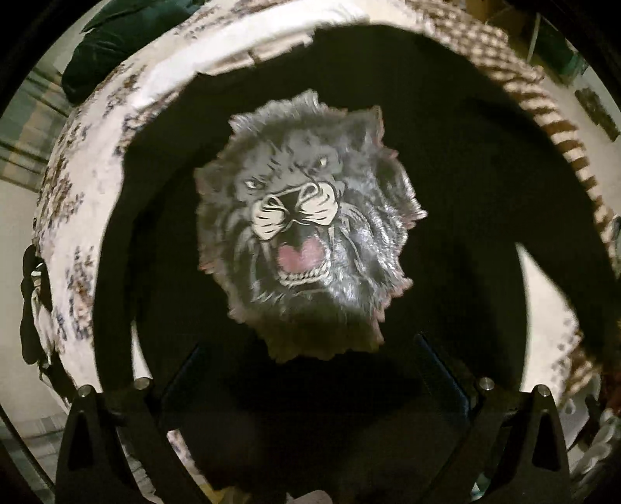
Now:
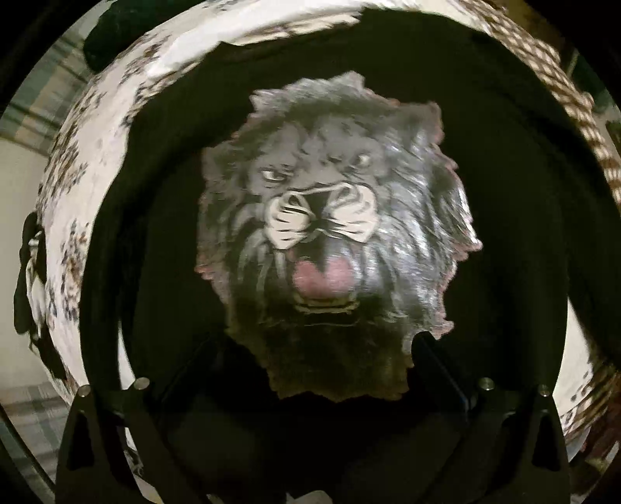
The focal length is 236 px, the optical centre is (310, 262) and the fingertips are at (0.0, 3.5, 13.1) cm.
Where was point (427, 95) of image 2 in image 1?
[375, 98]
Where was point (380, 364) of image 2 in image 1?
[355, 321]
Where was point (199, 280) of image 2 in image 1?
[203, 275]
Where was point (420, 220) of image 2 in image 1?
[372, 202]
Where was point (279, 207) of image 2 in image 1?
[261, 208]
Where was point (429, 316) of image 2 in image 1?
[389, 276]
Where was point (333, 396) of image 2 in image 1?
[323, 355]
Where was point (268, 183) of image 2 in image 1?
[250, 191]
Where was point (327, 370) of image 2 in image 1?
[313, 332]
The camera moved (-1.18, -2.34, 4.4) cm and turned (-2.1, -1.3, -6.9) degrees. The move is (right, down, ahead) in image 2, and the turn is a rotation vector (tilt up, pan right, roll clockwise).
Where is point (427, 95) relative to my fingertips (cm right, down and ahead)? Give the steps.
In image 1: (375, 98)
Lens distortion: too large to triangulate
Depth ≈ 14.5 cm
Right of the camera ≈ 9.9 cm
Down from the camera ≈ -14.2 cm
Offset = (right, down, depth) − fingertips = (9.9, -14.2, 14.5) − (0.0, 3.5, 13.1) = (9.9, -17.7, 1.4) cm
Between the fingers? no
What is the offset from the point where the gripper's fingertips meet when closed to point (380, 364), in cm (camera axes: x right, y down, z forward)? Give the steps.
In image 1: (355, 321)
Lens distortion: too large to triangulate
Depth ≈ 14.3 cm
Right of the camera ≈ 4.7 cm
Down from the camera ≈ 6.8 cm
Offset = (right, down, depth) − fingertips = (4.7, 6.8, 14.3) − (0.0, 3.5, 13.1) = (4.7, 3.3, 1.2) cm
Between the fingers? no
